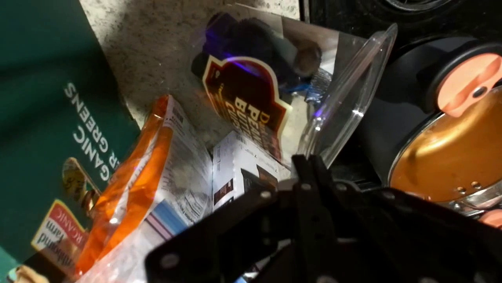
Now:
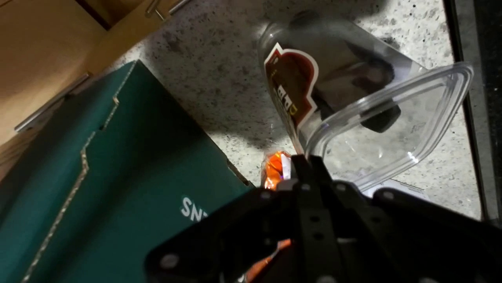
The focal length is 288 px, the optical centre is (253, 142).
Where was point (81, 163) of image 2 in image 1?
out of view
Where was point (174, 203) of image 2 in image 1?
[60, 78]
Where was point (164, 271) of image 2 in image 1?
on the gripper
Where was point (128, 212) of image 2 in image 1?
[17, 51]
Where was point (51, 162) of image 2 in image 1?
out of view
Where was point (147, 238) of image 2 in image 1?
[28, 81]
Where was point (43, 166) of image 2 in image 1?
out of view
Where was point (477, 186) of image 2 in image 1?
hidden
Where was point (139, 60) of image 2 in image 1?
out of view
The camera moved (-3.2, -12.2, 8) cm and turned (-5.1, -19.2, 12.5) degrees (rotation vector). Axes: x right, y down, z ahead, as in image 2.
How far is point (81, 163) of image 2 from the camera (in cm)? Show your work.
Same point in image 1: out of view, so can't triangulate
Estimated depth ≈ 20.5 cm
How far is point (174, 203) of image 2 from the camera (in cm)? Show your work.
Same point in image 1: (60, 78)
Lens distortion: small
With the camera's turn undone = (60, 78) rotated by (5.1, 19.2, -12.5) degrees = (165, 90)
Disparity in y = 90 − 203 = -113 px
Pixels from centre = 90 − 142 = -52 px
Depth = (focal length × move down − pixels from centre × move ahead) / disparity = (288 × (-12.2) − (-52) × 8) / (-113) = (-3513.6 − (-416)) / (-113) = -3097.6 / (-113) = 27.4 cm
